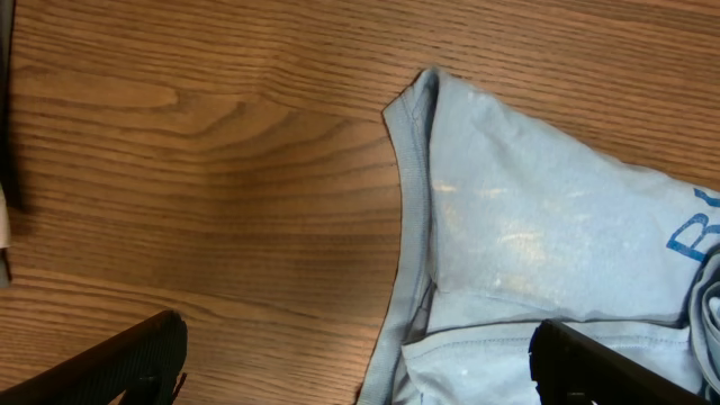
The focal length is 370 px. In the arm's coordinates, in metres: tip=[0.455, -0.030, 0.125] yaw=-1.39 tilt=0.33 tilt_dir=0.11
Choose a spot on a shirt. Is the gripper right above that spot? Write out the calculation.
Shirt: pixel (529, 248)
Going straight down, the gripper lands at: (355, 231)
Offset right in the picture ≈ 0.104 m
Offset up in the picture ≈ -0.008 m
Picture right, in the arm's axes = (cos(yaw), sin(yaw)) = (cos(-1.39), sin(-1.39)) = (0.180, -0.984)
Picture up, in the arm's axes = (-sin(yaw), cos(yaw)) = (0.984, 0.180)
Move = offset right · picture right + offset up · picture up = 0.104 · (0.180, -0.984) + (-0.008) · (0.984, 0.180) = (0.011, -0.104) m
Goal = tip + move = (0.455, -0.030) + (0.011, -0.104) = (0.466, -0.134) m
Distance to move = √(0.011² + (-0.104)²) = 0.105 m
Lined up (within 0.02 m)? 0.105 ≥ 0.02, so no
